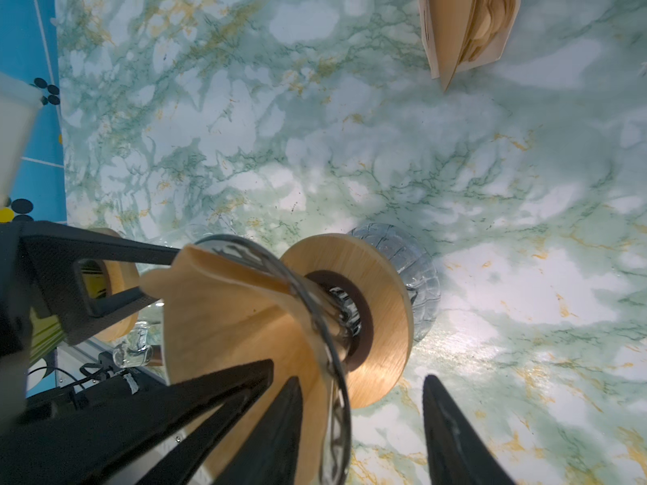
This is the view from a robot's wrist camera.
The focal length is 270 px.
- For point (242, 351) and point (528, 21), which is farther from the camera?
= point (528, 21)
- How long would a straight line from point (502, 97) to point (635, 292) be, in millimetres?
= 161
- How far does the camera sit from point (476, 258), in millimetres?
= 210
- Nearer to camera: point (155, 69), or point (635, 292)?
= point (635, 292)
